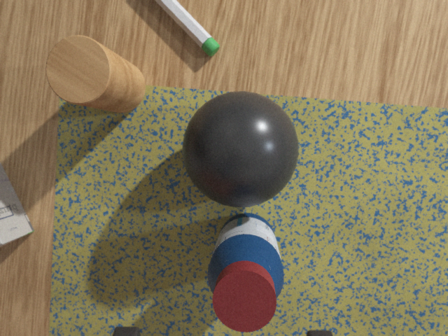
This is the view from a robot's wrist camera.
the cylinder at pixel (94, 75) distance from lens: 192 mm
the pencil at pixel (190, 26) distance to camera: 239 mm
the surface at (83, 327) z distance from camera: 274 mm
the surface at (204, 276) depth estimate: 263 mm
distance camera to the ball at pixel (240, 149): 180 mm
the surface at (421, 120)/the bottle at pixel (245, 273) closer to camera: the bottle at pixel (245, 273)
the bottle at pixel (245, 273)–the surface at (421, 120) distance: 173 mm
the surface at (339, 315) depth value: 257 mm
